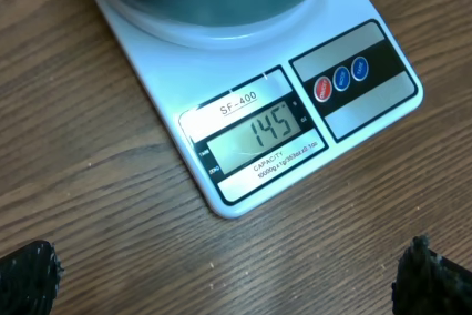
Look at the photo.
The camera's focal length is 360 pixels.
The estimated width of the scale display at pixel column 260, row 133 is 2.1 centimeters.
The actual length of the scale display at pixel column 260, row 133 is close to 5.0 centimeters.
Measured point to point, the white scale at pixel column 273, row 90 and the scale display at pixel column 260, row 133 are 2.6 centimeters apart.
